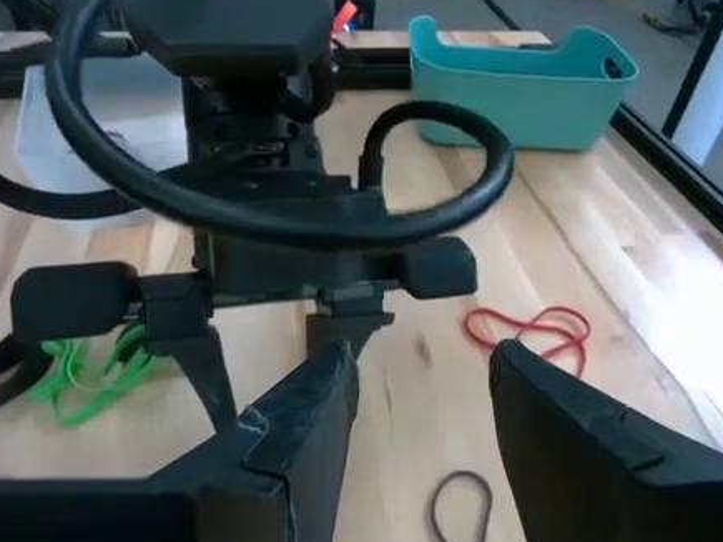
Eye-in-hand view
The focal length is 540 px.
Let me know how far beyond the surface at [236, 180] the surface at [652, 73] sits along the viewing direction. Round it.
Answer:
253cm
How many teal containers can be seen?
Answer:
One
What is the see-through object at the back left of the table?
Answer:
A clear plastic bin
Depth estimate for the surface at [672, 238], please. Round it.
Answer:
42cm
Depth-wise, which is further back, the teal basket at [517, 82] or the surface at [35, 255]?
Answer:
The teal basket at [517, 82]
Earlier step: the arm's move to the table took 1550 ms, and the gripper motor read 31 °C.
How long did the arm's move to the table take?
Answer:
1550 ms
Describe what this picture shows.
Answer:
A black robot gripper and cables are over a light wooden table with red, green and dark bands or cords on it, and a clear bin and a teal basket at the back.
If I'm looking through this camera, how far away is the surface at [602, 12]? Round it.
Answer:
348cm
